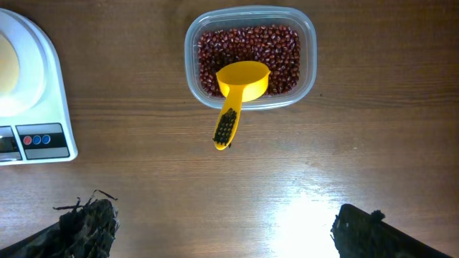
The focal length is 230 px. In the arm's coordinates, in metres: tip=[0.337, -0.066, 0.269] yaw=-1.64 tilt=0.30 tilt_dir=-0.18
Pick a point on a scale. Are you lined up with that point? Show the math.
Scale: at (37, 140)
Spot straight below the gripper: (223, 147)
Error right in the image: about -0.280 m
Error up in the image: about -0.020 m (measured parallel to the ground, though from here the point appears above the landing spot)
Image right, in the arm's axes = (cos(yaw), sin(yaw)) = (cos(-1.64), sin(-1.64)) = (-0.069, -0.998)
Image up, in the arm's axes = (-sin(yaw), cos(yaw)) = (0.998, -0.069)
Move = error right * image right + error up * image up = -0.280 * (-0.069, -0.998) + (-0.020) * (0.998, -0.069) = (-0.001, 0.281) m
Target = tip + move = (0.337, -0.066) + (-0.001, 0.281) = (0.336, 0.215) m
Distance to move = sqrt((-0.001)^2 + 0.281^2) = 0.281 m
Lined up (within 0.02 m)? 0.281 >= 0.02, so no
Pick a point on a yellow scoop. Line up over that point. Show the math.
Yellow scoop: at (242, 77)
Spot straight below the gripper: (223, 147)
Error right in the image: about 0.023 m
Error up in the image: about 0.071 m
Image right, in the arm's axes = (cos(yaw), sin(yaw)) = (cos(-1.64), sin(-1.64)) = (-0.069, -0.998)
Image up, in the arm's axes = (-sin(yaw), cos(yaw)) = (0.998, -0.069)
Move = error right * image right + error up * image up = 0.023 * (-0.069, -0.998) + 0.071 * (0.998, -0.069) = (0.069, -0.028) m
Target = tip + move = (0.337, -0.066) + (0.069, -0.028) = (0.406, -0.094) m
Distance to move = sqrt(0.069^2 + (-0.028)^2) = 0.074 m
Lined up before the move (within 0.02 m)? 0.074 >= 0.02, so no
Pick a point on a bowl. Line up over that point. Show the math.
Bowl: at (254, 15)
Spot straight below the gripper: (223, 147)
Error right in the image: about 0.036 m
Error up in the image: about 0.145 m
Image right, in the arm's axes = (cos(yaw), sin(yaw)) = (cos(-1.64), sin(-1.64)) = (-0.069, -0.998)
Image up, in the arm's axes = (-sin(yaw), cos(yaw)) = (0.998, -0.069)
Move = error right * image right + error up * image up = 0.036 * (-0.069, -0.998) + 0.145 * (0.998, -0.069) = (0.142, -0.046) m
Target = tip + move = (0.337, -0.066) + (0.142, -0.046) = (0.479, -0.112) m
Distance to move = sqrt(0.142^2 + (-0.046)^2) = 0.149 m
Lined up before the move (within 0.02 m)? 0.149 >= 0.02, so no
